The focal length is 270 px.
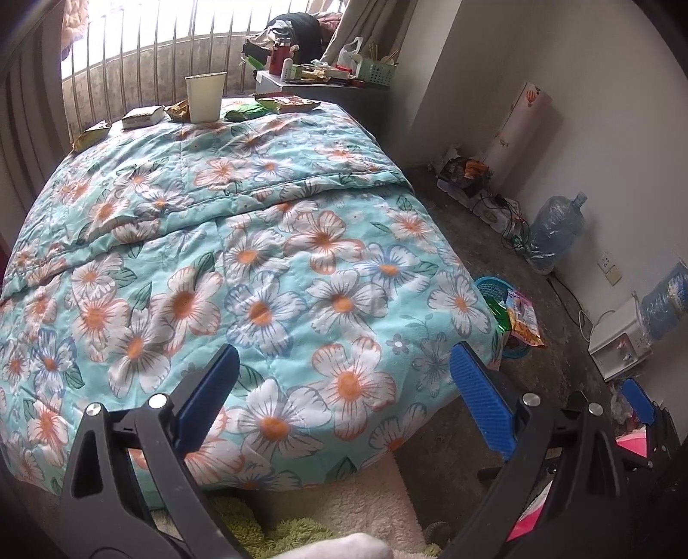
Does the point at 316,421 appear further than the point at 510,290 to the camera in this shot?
No

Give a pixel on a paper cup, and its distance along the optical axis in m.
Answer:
(205, 97), 0.306 m

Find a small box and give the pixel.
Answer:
(143, 117)

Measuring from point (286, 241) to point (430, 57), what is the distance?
1299 millimetres

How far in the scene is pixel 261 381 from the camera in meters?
0.162

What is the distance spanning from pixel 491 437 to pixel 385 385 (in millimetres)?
114

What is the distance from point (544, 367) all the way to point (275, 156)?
116.8cm

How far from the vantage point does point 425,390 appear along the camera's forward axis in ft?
0.613

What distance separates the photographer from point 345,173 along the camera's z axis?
0.308 meters

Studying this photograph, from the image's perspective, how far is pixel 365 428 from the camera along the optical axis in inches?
6.30

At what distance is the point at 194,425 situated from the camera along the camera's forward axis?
0.211 ft

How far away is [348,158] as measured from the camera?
332 mm

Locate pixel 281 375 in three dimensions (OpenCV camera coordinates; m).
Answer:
(-0.044, 0.070, 0.168)

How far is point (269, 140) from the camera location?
1.074 ft

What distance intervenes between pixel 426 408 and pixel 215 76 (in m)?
0.502

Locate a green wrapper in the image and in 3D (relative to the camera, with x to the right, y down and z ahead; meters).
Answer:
[246,113], at (-0.166, -0.267, 0.359)

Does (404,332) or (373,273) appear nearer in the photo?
(404,332)

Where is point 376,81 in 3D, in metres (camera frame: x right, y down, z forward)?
(0.151, -0.949, 1.053)

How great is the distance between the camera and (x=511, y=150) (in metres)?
1.118

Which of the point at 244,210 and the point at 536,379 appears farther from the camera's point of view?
the point at 536,379
